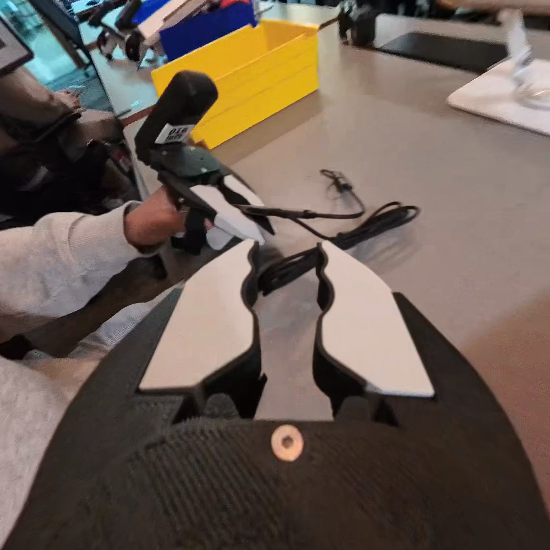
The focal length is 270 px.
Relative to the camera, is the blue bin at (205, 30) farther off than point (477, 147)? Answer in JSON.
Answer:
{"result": true}
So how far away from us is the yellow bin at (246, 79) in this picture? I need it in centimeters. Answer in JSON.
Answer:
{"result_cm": 44.1}
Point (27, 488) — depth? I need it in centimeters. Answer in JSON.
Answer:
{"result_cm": 21.3}
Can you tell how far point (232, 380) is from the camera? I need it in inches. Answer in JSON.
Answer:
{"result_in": 2.8}
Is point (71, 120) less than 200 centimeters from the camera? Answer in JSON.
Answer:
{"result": true}
